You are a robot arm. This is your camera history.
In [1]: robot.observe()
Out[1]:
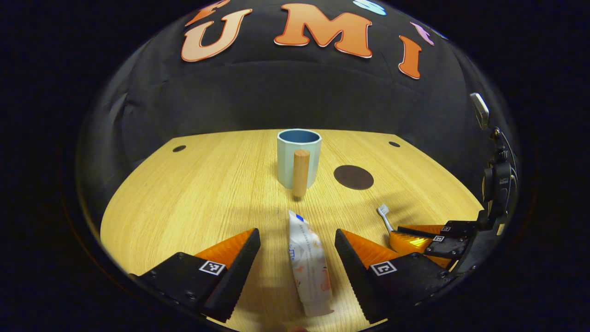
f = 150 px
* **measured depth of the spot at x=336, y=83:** 17.6 inches
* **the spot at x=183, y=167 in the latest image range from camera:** 12.6 inches
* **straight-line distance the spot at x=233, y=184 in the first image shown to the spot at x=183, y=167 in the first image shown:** 7.5 inches
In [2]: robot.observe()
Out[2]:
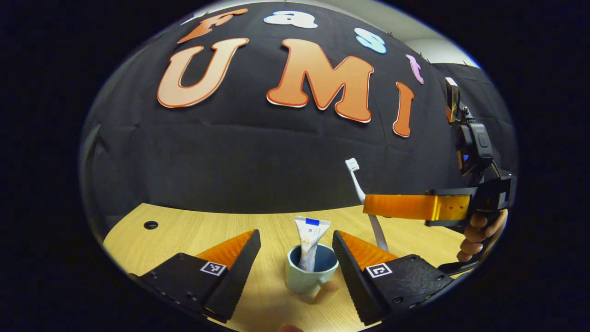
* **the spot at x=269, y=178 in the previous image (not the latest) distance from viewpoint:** 11.8 inches
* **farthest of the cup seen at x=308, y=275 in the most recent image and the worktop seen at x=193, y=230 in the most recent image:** The worktop
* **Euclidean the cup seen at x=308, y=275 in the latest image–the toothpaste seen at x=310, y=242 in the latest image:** 2.3 inches
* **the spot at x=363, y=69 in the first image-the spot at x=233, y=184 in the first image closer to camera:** The spot at x=233, y=184 in the first image
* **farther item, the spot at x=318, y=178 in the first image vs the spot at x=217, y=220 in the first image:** The spot at x=318, y=178 in the first image
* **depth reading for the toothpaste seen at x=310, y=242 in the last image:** 7.1 inches
